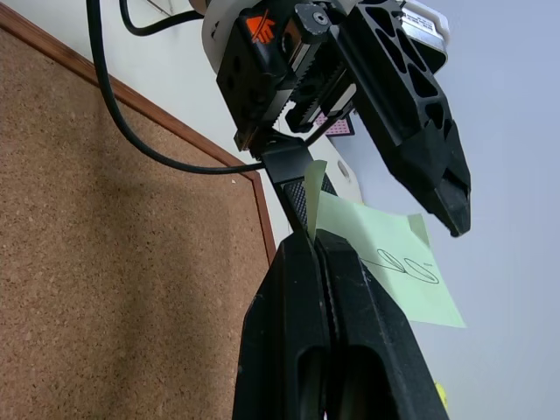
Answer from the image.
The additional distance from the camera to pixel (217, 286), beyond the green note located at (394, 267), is 5.6 inches.
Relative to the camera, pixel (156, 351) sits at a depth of 7.3 inches.
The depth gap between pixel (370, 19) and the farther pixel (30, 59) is 3.4 inches.
